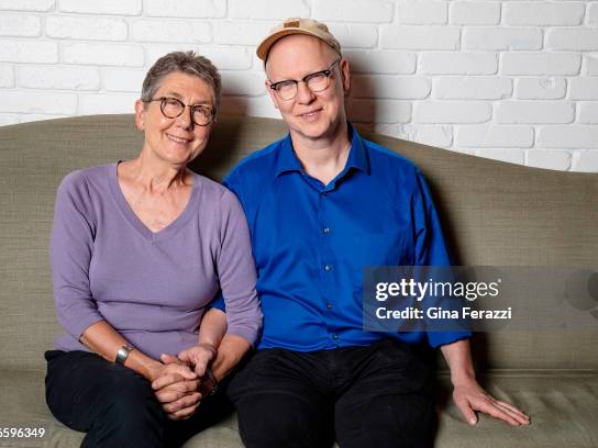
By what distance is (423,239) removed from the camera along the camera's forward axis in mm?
1892

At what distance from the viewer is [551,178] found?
2.19 meters

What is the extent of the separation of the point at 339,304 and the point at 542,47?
119cm

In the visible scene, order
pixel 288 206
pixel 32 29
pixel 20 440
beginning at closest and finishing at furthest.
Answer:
pixel 20 440
pixel 288 206
pixel 32 29

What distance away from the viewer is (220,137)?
6.96ft

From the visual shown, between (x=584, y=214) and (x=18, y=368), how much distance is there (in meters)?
1.68

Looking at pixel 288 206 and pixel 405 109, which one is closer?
pixel 288 206

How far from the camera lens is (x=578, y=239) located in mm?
2139

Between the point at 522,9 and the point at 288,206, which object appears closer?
the point at 288,206

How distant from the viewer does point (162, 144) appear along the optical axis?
1.79 metres

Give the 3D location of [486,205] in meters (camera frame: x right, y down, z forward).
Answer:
(0.56, -0.05, 2.14)

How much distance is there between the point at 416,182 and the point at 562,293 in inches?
23.3

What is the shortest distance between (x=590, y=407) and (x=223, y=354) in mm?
917

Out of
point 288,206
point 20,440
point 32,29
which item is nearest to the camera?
point 20,440

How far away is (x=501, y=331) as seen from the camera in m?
2.08

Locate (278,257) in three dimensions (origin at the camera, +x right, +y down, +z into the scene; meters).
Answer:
(-0.05, 0.09, 1.85)

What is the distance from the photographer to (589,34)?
239cm

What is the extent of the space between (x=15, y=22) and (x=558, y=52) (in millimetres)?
1739

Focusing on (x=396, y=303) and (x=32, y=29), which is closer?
(x=396, y=303)

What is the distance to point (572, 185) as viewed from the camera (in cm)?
219

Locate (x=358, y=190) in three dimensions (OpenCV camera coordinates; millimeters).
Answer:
(155, -87, 1874)

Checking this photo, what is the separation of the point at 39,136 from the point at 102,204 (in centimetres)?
45

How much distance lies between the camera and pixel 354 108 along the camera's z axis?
2.37 meters
